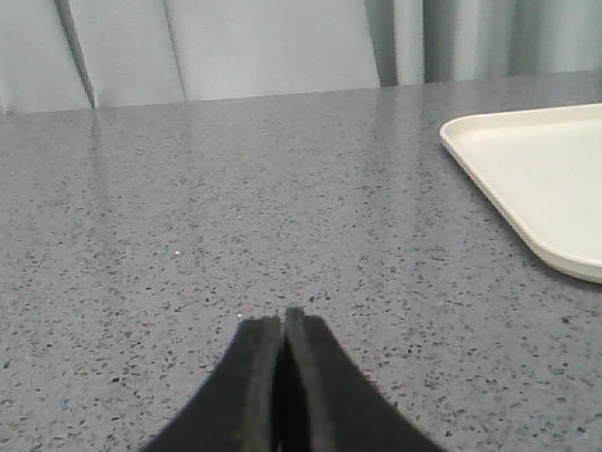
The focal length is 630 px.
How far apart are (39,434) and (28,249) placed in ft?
0.485

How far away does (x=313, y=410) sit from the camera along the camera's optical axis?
84 millimetres

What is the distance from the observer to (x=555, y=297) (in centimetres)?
26.5

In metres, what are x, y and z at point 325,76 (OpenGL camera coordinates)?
(0.023, 0.141, -0.590)

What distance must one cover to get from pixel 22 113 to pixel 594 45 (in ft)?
1.779

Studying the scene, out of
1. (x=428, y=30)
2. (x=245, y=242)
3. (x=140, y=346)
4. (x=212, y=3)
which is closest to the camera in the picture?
(x=140, y=346)

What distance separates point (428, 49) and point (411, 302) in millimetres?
396

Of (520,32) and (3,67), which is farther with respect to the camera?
(520,32)

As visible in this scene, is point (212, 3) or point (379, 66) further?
point (379, 66)

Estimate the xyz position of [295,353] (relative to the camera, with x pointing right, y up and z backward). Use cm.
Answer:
(-0.1, -2.0, -10.1)

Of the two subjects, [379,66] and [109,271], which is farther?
[379,66]

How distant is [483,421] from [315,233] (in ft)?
0.488

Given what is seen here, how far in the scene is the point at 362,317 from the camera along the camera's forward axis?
0.260 m

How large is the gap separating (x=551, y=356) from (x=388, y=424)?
0.173 metres

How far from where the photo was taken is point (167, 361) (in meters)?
0.241

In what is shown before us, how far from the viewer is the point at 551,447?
0.194m

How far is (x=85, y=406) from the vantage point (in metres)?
0.221

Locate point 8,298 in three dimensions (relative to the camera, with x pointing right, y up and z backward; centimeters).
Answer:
(-13.6, -3.4, -29.0)

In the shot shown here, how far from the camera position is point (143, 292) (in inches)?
11.33

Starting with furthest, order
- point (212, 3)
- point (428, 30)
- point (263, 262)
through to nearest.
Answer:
point (428, 30)
point (212, 3)
point (263, 262)

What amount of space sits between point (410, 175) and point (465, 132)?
0.075m

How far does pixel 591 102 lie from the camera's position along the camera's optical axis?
1.665 feet

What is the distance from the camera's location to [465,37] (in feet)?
1.924
